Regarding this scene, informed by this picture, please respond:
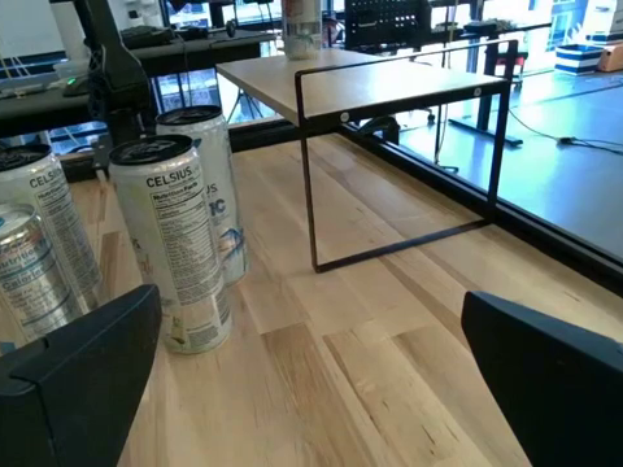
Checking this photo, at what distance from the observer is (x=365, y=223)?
47.7cm

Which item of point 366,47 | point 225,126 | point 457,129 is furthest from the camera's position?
point 457,129

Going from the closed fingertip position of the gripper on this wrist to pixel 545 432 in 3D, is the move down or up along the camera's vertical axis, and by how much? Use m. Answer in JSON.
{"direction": "down", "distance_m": 0.020}

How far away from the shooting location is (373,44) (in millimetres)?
2319

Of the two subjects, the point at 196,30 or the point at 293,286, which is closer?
the point at 293,286

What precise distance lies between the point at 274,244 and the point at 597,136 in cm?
344.8

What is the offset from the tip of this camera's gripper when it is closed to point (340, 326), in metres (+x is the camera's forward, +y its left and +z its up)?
(0.227, -0.020, -0.055)

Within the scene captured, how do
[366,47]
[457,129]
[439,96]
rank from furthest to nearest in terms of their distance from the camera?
[457,129] > [366,47] > [439,96]

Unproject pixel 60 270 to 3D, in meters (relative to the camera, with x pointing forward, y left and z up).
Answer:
(0.256, 0.160, -0.024)

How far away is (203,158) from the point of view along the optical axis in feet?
1.04

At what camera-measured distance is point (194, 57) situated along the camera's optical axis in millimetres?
1065

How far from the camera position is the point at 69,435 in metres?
0.06

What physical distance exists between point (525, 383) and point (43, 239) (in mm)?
256

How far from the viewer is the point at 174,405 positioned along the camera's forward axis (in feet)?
0.91

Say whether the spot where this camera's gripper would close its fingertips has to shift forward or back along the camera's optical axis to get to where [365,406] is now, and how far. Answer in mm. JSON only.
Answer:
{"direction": "forward", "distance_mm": 160}

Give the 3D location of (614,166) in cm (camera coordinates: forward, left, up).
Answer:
(267.6, -184.2, 40.8)

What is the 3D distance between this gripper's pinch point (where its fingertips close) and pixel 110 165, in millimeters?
194

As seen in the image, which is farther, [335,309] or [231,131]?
[231,131]

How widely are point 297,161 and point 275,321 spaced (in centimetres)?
37.8

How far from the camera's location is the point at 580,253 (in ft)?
1.23

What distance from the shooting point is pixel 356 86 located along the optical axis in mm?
402

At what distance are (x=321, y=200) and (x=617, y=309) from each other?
0.32m

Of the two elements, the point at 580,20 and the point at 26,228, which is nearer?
the point at 26,228

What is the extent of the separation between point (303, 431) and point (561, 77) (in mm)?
5460

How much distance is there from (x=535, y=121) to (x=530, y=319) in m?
3.95

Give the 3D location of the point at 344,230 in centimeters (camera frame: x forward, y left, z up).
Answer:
(46.8, -3.6, 0.4)

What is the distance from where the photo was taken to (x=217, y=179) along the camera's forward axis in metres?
0.33
